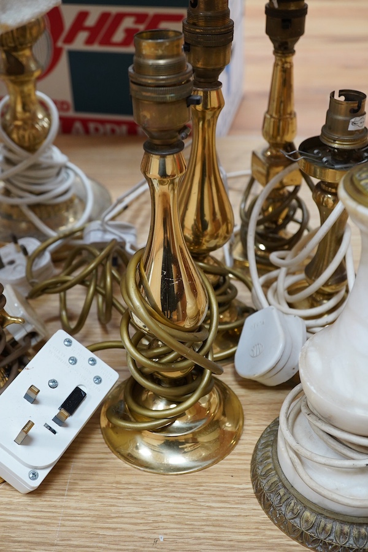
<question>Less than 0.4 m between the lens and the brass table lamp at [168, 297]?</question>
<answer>No</answer>
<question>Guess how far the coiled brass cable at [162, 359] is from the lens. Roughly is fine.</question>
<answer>~0.64 m</answer>
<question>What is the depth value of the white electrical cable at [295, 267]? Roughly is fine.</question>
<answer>~0.81 m</answer>
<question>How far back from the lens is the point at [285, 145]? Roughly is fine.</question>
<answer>~0.82 m</answer>
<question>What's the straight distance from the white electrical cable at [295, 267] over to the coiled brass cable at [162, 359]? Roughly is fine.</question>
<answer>~0.21 m</answer>
